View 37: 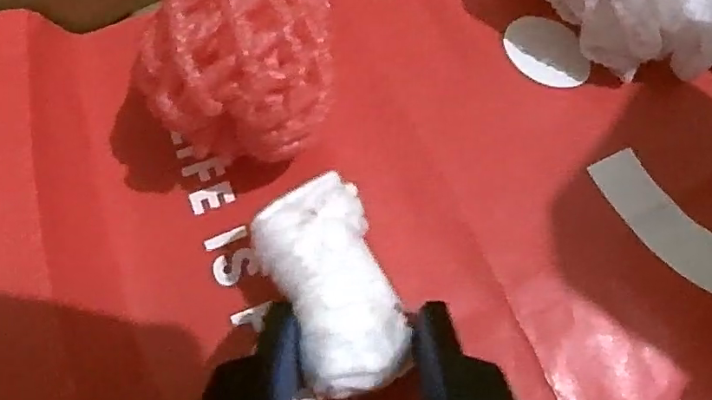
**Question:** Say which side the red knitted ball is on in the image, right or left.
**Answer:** left

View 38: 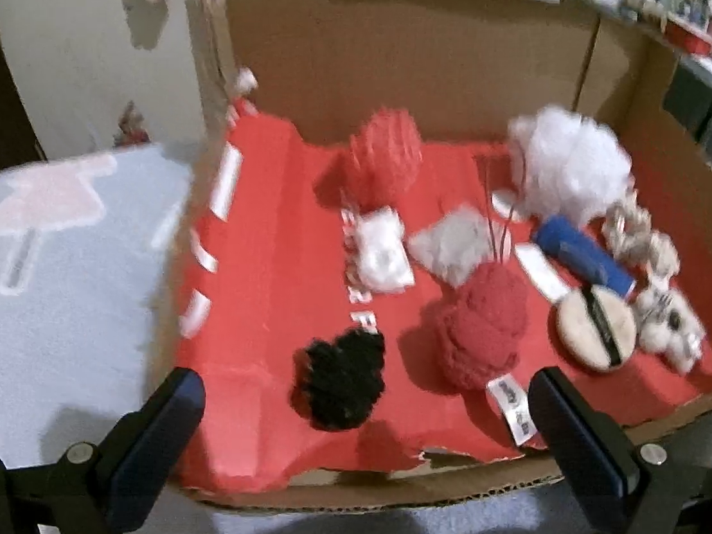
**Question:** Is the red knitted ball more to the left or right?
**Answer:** right

